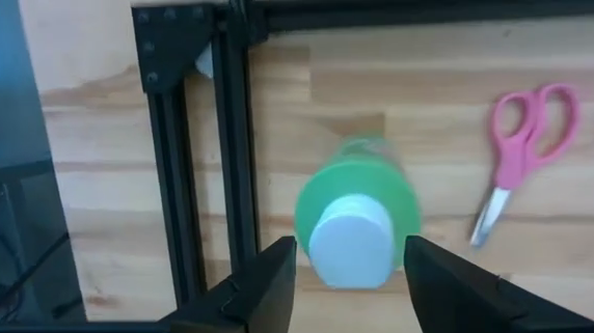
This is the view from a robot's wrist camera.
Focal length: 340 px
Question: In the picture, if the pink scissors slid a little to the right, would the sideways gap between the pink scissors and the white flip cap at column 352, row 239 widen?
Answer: Yes.

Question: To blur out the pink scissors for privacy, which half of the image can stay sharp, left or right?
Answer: Left.

